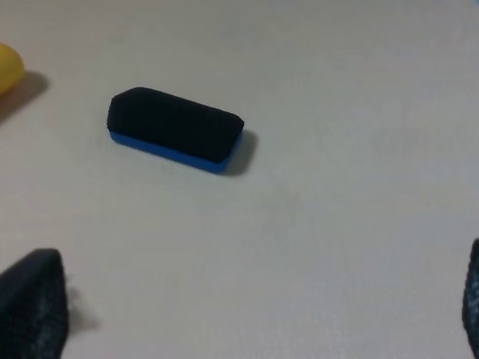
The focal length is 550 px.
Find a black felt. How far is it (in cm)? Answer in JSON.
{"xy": [144, 114], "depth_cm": 48.3}
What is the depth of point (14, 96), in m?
0.535
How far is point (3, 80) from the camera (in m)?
0.509
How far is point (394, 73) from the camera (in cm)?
56.6
